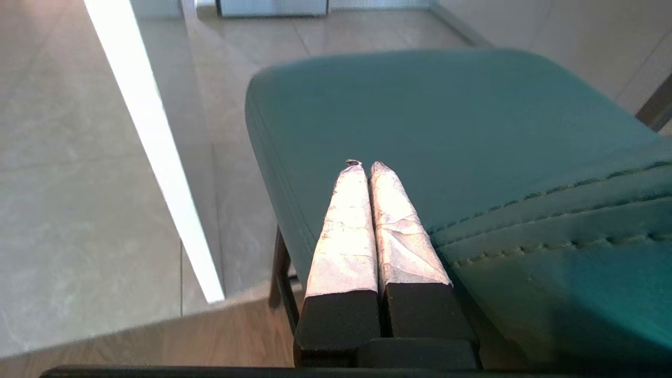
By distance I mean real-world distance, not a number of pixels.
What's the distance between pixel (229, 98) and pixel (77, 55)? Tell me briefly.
approx 0.81 m
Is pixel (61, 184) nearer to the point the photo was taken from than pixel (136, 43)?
No
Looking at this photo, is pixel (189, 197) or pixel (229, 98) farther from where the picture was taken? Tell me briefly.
Pixel (229, 98) is more distant.
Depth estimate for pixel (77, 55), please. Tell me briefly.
1.58 m from the camera.
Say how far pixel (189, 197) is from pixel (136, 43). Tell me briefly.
About 0.27 m apart.
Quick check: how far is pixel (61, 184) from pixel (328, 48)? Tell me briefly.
They're about 1.40 m apart.
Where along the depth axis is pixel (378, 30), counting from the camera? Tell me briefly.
2.10 m.
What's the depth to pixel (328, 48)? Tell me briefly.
It's 1.88 m away.
